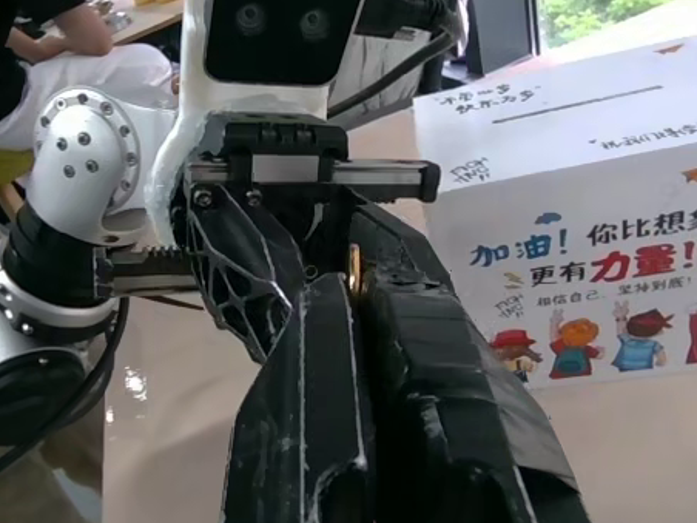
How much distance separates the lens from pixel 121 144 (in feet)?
0.807

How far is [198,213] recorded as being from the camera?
0.502ft

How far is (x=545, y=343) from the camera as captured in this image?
351 millimetres

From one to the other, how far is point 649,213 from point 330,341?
0.279 meters

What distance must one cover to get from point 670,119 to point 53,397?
1.127 ft

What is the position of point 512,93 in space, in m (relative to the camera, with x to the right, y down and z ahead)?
(0.098, -0.101, 0.368)

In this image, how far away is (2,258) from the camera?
285 millimetres

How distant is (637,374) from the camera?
35.6cm

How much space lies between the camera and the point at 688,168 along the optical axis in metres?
0.290

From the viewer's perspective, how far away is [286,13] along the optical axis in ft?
0.519

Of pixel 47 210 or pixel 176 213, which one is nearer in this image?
pixel 176 213

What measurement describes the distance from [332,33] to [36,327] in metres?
0.221

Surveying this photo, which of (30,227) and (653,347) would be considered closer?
(30,227)

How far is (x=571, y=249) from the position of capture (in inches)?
12.54

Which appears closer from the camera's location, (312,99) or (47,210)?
(312,99)

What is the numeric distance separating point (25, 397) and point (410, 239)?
0.834 ft

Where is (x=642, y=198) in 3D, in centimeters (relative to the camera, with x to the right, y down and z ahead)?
(14.0, -3.1, 30.0)
